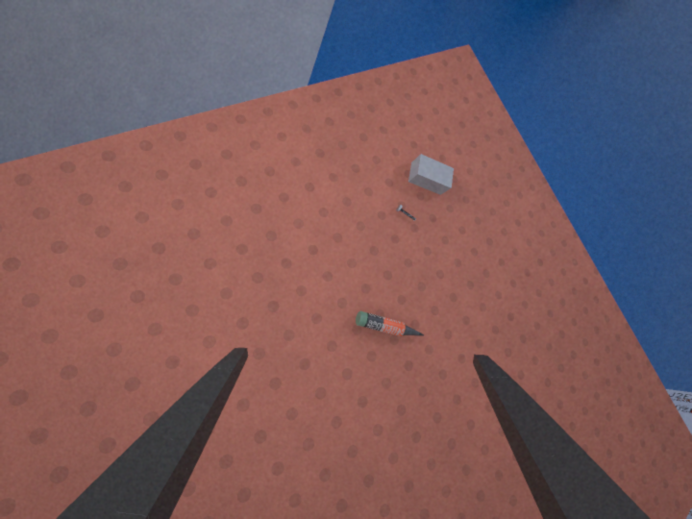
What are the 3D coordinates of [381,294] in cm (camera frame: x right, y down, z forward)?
(4.2, 4.2, 37.7)

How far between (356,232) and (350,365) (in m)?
0.154

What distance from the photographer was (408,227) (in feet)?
1.347

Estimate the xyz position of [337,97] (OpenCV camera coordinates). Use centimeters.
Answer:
(-1.1, -21.2, 41.5)

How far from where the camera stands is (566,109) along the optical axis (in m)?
1.767

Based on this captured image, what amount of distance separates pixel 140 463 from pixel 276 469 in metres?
0.259

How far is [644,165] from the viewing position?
75.62 inches

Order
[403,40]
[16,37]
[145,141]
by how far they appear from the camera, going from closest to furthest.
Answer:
1. [145,141]
2. [16,37]
3. [403,40]

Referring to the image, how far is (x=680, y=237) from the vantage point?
6.205ft

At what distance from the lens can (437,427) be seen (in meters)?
0.366

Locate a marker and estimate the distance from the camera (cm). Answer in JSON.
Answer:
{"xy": [384, 325], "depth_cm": 35.2}

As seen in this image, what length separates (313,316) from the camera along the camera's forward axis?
34.3 cm

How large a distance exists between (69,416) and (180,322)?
105mm

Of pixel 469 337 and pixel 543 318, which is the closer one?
pixel 469 337

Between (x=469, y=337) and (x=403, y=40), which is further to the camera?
(x=403, y=40)

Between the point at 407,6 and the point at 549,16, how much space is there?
105.2 centimetres

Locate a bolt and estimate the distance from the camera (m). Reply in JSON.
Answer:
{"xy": [404, 211], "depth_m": 0.405}

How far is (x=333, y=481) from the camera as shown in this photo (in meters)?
0.316

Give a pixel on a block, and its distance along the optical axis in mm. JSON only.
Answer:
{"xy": [431, 174], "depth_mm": 412}

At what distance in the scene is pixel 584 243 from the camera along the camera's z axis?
1.579 meters
